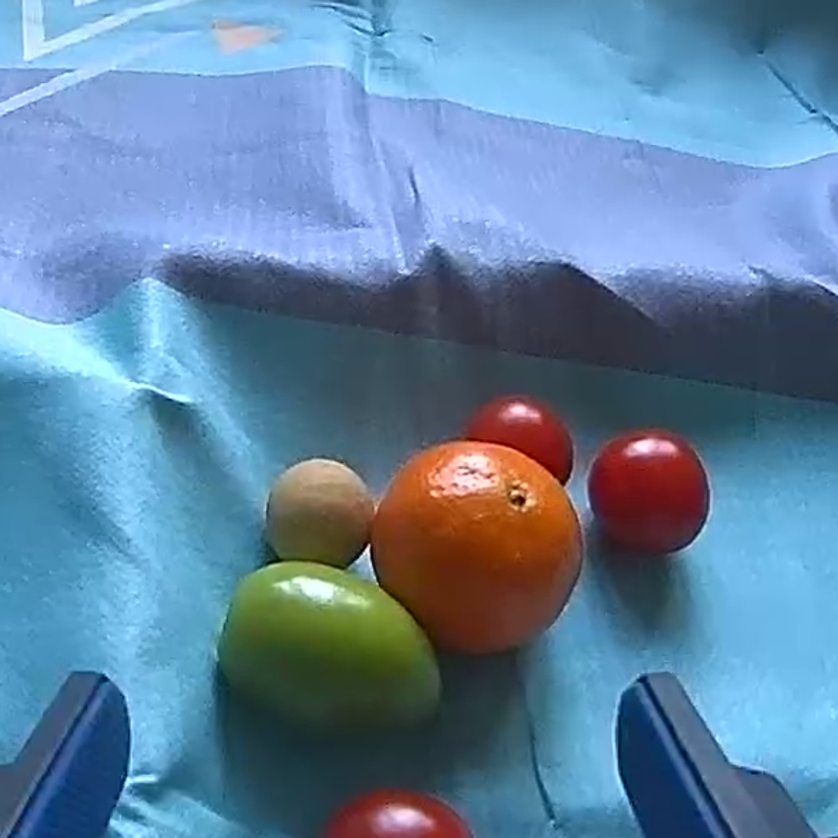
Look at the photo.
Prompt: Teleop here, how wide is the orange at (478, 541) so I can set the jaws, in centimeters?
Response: 4.5cm

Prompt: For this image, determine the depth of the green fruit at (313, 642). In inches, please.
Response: 6.2in

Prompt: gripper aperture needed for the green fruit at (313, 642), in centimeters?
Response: 3.0cm

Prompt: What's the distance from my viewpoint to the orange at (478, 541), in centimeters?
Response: 16.9cm

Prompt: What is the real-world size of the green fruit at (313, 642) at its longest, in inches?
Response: 1.7in

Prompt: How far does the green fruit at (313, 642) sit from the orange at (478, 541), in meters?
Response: 0.038m

